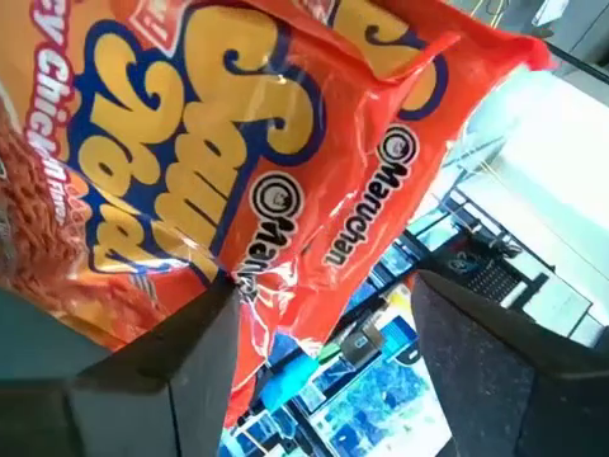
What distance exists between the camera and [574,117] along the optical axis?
3509 millimetres

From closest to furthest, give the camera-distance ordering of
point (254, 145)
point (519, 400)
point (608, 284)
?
1. point (519, 400)
2. point (254, 145)
3. point (608, 284)

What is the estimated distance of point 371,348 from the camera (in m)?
1.826

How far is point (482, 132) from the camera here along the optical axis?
383.2 centimetres

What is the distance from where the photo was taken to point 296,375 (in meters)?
1.455

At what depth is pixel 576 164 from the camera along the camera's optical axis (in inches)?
140.79

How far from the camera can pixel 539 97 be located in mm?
3682

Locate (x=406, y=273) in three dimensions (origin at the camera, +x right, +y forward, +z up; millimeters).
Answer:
(461, 1921, -205)

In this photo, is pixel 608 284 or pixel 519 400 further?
pixel 608 284

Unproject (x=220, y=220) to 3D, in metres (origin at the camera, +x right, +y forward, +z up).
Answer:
(-0.022, 0.107, 0.002)

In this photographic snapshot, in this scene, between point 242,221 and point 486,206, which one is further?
point 486,206

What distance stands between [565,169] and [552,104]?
1.831 feet

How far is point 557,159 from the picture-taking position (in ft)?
12.080

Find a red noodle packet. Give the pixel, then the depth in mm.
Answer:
[240,165], 99 mm

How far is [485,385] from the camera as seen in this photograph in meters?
0.072

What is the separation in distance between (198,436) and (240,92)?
7.1 cm

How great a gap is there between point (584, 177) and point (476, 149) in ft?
2.941

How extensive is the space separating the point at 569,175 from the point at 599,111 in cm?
54.7
